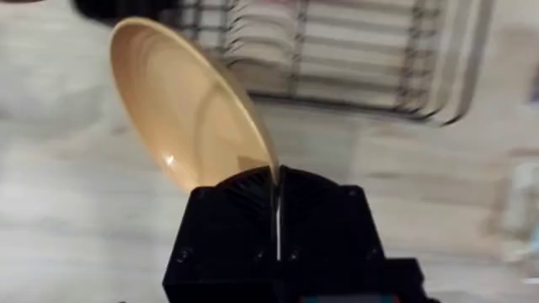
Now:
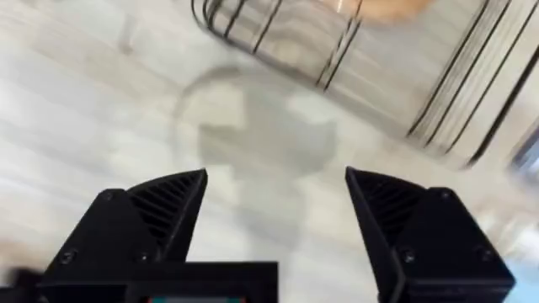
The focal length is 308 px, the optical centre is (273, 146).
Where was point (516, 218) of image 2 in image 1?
out of view
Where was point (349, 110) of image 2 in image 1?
[326, 109]
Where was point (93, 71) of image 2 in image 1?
[102, 155]
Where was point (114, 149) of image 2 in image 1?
[137, 212]
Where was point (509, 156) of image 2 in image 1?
[526, 91]
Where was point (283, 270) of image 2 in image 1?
hidden
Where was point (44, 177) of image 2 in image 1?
[93, 250]
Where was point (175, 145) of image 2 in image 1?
[183, 192]
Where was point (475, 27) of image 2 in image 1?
out of view
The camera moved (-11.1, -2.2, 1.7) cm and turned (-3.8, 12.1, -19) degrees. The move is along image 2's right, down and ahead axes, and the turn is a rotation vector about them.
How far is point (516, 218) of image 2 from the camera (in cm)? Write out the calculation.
Same point in image 1: out of view, so can't triangulate
Estimated depth ≈ 49.2 cm
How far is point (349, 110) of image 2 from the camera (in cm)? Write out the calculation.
Same point in image 1: (326, 109)
Lens distortion: small
Corrected for the turn = (326, 109) rotated by (3.8, -12.1, 19) degrees = (274, 98)
Disparity in x = 274 - 349 = -75 px
Pixels from centre = 274 - 273 = 1 px
Depth = (focal length · move right - pixels from centre · move ahead) / disparity = (308 · (-11.1) - 1 · 1.7) / (-75) = (-3418.8 - 1.7) / (-75) = -3420.5 / (-75) = 45.6 cm
